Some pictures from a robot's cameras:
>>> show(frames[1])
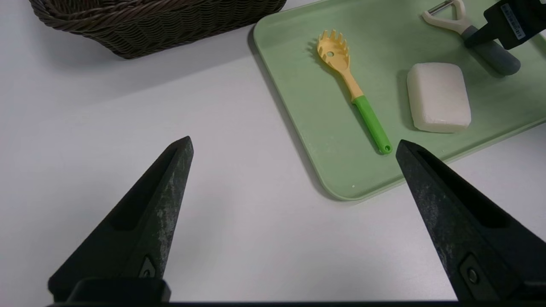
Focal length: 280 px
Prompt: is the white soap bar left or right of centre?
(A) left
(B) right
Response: (B) right

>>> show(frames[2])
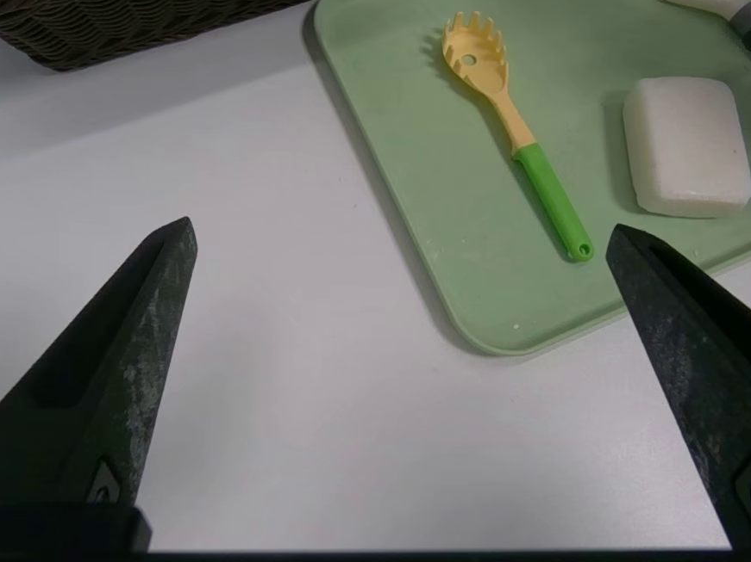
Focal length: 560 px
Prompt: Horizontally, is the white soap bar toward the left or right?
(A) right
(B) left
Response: (A) right

